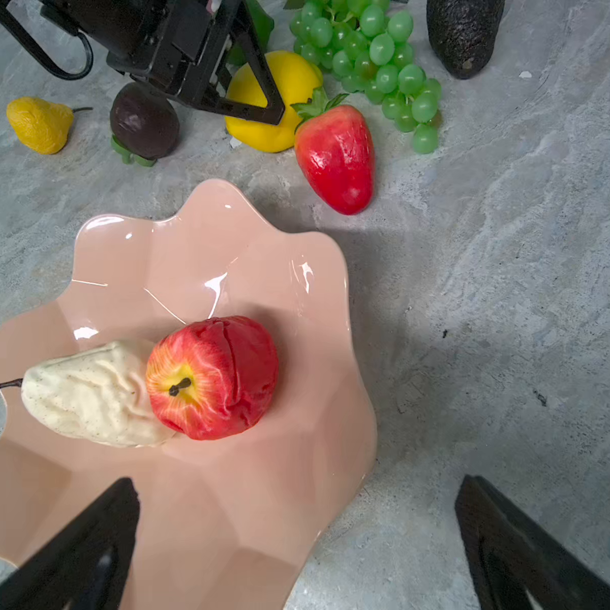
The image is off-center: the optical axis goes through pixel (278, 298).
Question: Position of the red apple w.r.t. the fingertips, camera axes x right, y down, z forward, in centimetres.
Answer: (-4.1, -2.0, 7.8)

